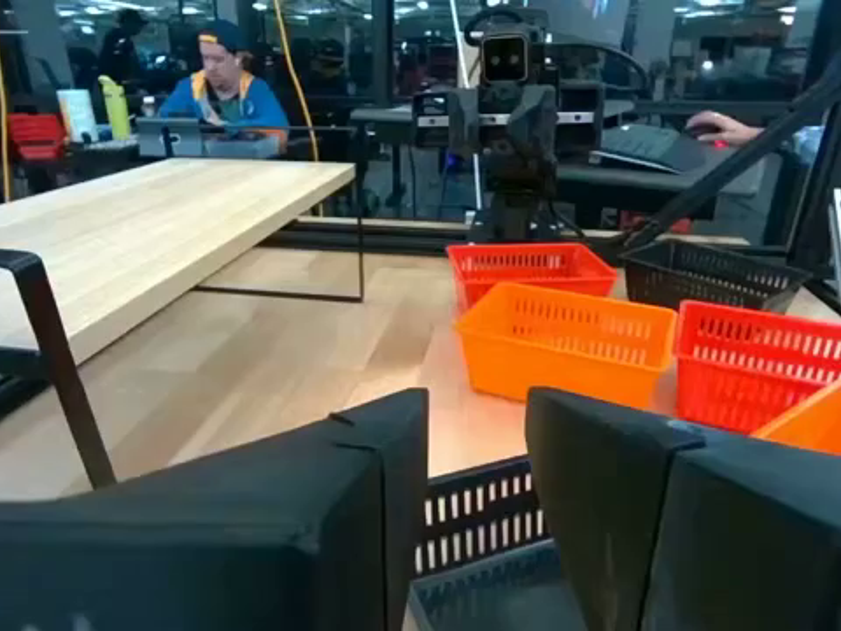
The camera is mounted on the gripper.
up-down alignment to the skewed black basket near (487, 584), tool frame (cm; count down as positive): +17
the red basket near (834, 351) separation from fingertips (cm): 44
fingertip-to-orange basket near (551, 356) lateral offset (cm; use signs: + is left): -8
left or right from the fingertips to the skewed black basket near (487, 584): right
the skewed black basket near (487, 584) camera distance (cm): 28
